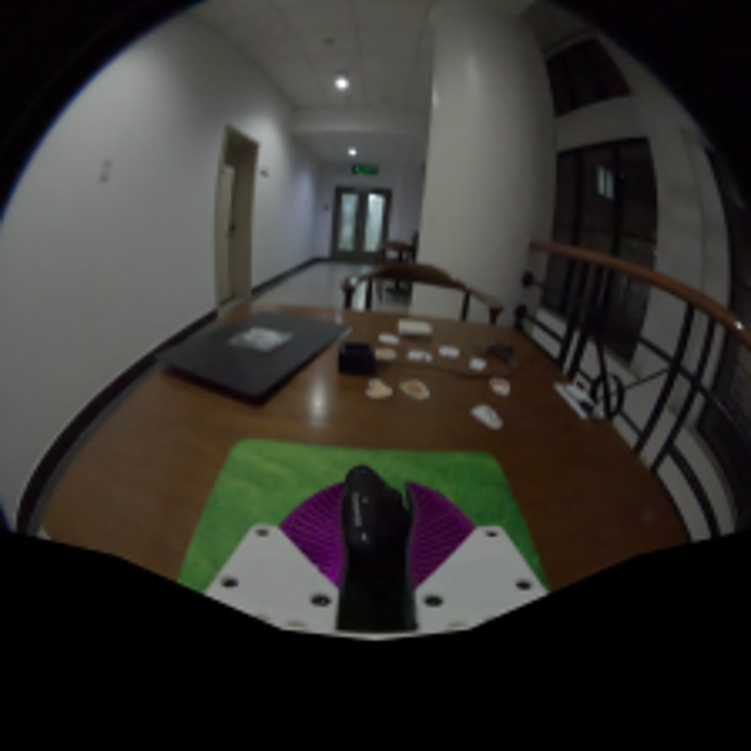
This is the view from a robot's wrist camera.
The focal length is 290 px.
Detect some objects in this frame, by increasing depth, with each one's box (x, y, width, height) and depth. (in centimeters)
- green mat: [178, 439, 368, 154], 22.2 cm
- white sticker: [469, 406, 34, 23], 34.8 cm
- white sticker: [365, 379, 27, 20], 37.6 cm
- white sticker: [399, 379, 30, 20], 38.6 cm
- black laptop: [158, 312, 191, 90], 39.6 cm
- small black box: [339, 342, 37, 34], 40.0 cm
- white sticker: [489, 379, 21, 17], 41.6 cm
- wooden chair: [342, 262, 161, 63], 125.0 cm

